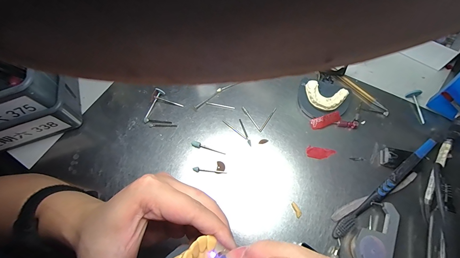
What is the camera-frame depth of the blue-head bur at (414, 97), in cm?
33.3
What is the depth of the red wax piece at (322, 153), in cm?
31.7
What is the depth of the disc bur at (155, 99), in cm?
34.9
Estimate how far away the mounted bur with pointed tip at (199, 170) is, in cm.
31.1
